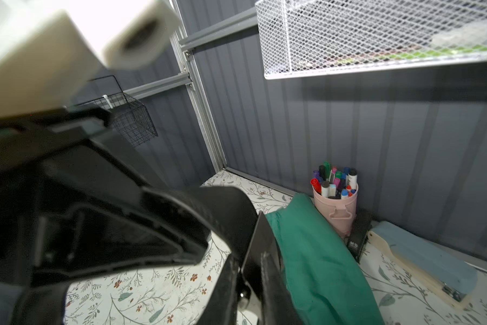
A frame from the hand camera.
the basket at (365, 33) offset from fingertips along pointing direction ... 19.9 cm.
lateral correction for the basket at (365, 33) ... Right.
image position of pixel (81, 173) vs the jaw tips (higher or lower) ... Higher.
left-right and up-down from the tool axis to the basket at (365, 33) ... Right by 13.6 cm, then up by 11.7 cm.
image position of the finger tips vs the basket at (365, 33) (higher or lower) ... Lower.
